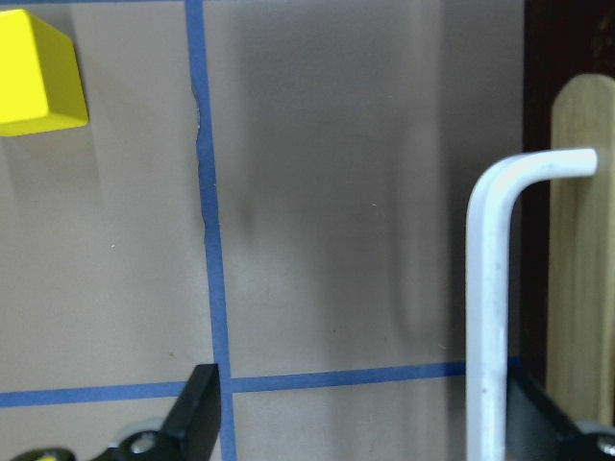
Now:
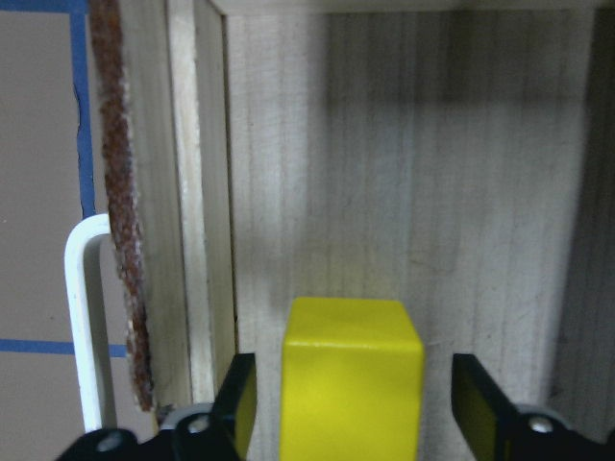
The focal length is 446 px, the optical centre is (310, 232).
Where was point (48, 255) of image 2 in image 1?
[165, 281]
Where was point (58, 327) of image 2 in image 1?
[177, 364]
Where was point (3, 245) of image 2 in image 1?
[110, 274]
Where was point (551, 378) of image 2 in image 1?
out of view
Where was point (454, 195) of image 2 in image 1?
out of view
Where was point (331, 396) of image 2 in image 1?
out of view
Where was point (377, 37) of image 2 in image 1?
out of view
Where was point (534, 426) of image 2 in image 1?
on the gripper
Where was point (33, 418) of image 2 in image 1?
out of view
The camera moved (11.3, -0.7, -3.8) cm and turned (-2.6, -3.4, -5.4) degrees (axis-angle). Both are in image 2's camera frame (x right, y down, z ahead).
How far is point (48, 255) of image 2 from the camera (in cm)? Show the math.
Match in image 1: (165, 281)
Lens distortion: small
With the camera's turn undone = (165, 281) rotated by (2.6, 3.4, 5.4) degrees = (191, 248)
Shift in x = 191 - 48 = 143 px
Pixels from centre = 191 - 310 = -119 px
Depth = (focal length * move right - pixels from centre * move ahead) / shift = (446 * 11.3 - (-119) * (-3.8)) / 143 = (5039.8 - 452.2) / 143 = 4587.6 / 143 = 32.1 cm
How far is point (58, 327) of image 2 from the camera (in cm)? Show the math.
Match in image 1: (177, 364)
Lens distortion: small
With the camera's turn undone = (177, 364) rotated by (2.6, 3.4, 5.4) degrees = (196, 329)
Shift in x = 196 - 58 = 138 px
Pixels from centre = 196 - 310 = -114 px
Depth = (focal length * move right - pixels from centre * move ahead) / shift = (446 * 11.3 - (-114) * (-3.8)) / 138 = (5039.8 - 433.2) / 138 = 4606.6 / 138 = 33.4 cm
